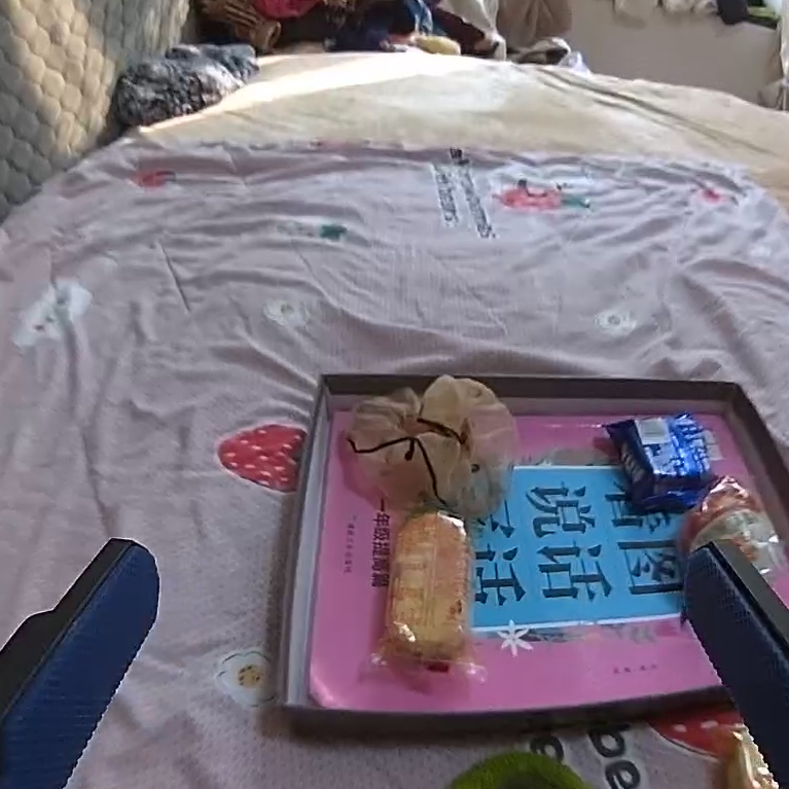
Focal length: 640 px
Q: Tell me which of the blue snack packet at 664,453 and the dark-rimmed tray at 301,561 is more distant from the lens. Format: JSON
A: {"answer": "blue snack packet"}
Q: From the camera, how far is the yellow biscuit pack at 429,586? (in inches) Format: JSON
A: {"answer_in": 11.7}
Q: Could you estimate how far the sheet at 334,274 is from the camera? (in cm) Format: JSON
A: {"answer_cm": 55.0}
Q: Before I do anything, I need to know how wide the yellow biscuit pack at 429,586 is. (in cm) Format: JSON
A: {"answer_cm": 4.0}
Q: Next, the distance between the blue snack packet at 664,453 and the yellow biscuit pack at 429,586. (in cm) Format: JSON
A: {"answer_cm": 17.7}
